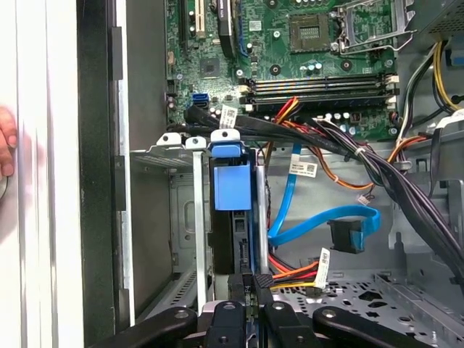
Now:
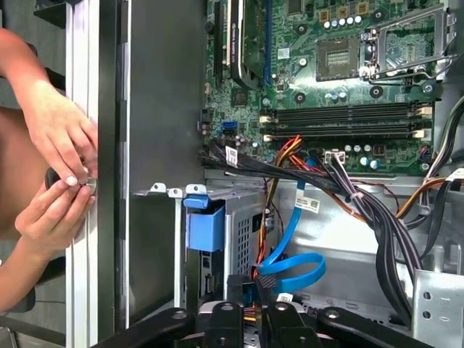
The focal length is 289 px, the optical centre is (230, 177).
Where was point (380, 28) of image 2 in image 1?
[346, 7]
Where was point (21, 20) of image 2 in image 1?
out of view
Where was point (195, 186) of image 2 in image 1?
[223, 132]
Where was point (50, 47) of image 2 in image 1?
out of view
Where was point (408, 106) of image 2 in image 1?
[377, 76]
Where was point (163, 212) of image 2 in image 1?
[142, 191]
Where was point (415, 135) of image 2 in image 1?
[388, 100]
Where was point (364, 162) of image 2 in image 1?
[343, 129]
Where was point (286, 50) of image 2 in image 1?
[258, 22]
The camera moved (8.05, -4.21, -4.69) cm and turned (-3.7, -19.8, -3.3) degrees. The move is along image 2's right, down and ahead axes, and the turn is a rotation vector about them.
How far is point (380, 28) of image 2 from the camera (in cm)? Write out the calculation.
In image 1: (346, 7)
Lens distortion: small
Without the rotation = (346, 7) rotated by (3.7, 19.8, 3.3) degrees = (513, -56)
Parallax in x = 513 - 380 = 133 px
Pixels from centre = 513 - 230 = 283 px
Depth = (focal length * move right - pixels from centre * move ahead) / parallax = (289 * 8.05 - 283 * (-4.69)) / 133 = (2326.45 - (-1327.27)) / 133 = 3653.72 / 133 = 27.5 cm
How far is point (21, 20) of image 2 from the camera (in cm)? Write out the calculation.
In image 1: out of view, so can't triangulate
Estimated depth ≈ 189.1 cm
